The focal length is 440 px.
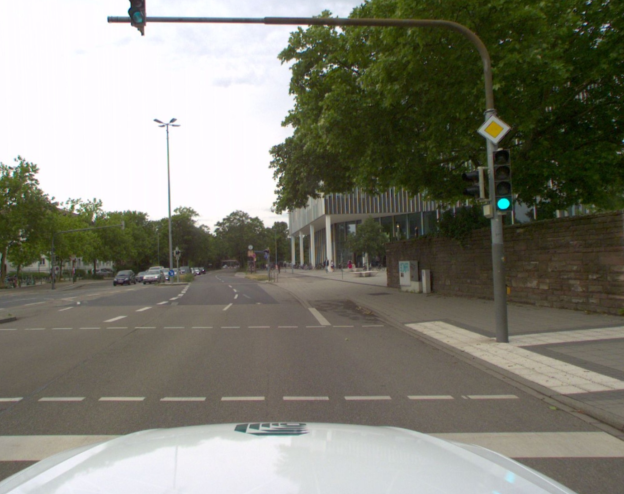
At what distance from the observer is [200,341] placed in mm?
8516

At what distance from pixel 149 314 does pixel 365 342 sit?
322 inches

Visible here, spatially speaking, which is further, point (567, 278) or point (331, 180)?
point (331, 180)

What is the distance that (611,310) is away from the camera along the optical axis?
10.6 meters

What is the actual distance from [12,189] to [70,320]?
35860 millimetres

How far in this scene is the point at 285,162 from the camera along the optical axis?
18.1m

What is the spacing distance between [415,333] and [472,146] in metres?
4.91

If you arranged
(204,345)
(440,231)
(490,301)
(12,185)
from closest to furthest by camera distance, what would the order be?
(204,345) → (490,301) → (440,231) → (12,185)

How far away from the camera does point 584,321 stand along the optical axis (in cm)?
974

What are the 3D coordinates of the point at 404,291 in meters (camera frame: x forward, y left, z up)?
(20.00, -3.97, -1.96)

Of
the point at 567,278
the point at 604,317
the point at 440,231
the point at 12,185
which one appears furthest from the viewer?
the point at 12,185

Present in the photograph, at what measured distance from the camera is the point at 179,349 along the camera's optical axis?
25.1ft

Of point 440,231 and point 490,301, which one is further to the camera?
point 440,231

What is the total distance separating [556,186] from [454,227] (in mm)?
3237

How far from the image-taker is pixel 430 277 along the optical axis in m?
18.6

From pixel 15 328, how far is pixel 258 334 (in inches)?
260

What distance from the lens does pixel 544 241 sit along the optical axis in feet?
41.0

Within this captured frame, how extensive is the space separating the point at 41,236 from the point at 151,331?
133ft

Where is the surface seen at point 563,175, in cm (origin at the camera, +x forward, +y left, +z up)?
(1375, -721, 205)

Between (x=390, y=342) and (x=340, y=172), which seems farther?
(x=340, y=172)

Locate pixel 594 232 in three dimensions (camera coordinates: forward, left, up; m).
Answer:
(10.96, -6.43, 0.32)

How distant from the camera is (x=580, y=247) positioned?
37.2 ft

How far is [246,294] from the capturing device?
24.1 metres
